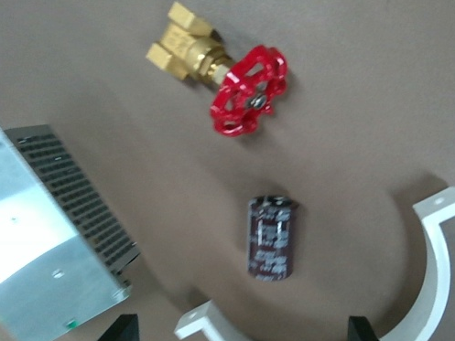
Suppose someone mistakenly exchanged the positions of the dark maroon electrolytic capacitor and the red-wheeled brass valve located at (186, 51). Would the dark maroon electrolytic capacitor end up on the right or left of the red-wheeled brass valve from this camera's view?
Left
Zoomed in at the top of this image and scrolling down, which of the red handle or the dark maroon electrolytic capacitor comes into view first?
The red handle
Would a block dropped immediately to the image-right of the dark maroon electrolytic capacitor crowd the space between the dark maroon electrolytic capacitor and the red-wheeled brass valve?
No
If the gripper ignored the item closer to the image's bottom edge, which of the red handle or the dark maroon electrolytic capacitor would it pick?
The red handle
